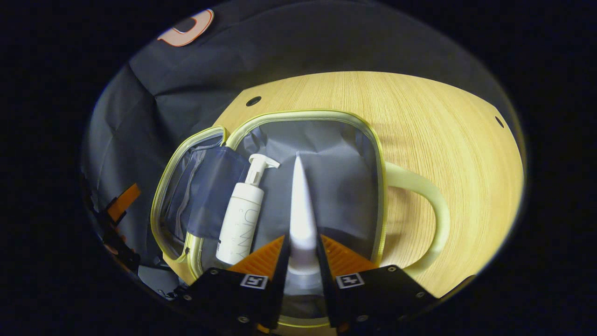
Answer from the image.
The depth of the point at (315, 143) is 0.225 meters.
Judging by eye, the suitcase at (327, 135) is 0.210 meters from the camera.
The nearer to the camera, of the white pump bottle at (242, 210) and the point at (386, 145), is the white pump bottle at (242, 210).
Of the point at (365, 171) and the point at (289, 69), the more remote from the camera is the point at (289, 69).
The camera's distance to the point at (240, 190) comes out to 0.190 meters.
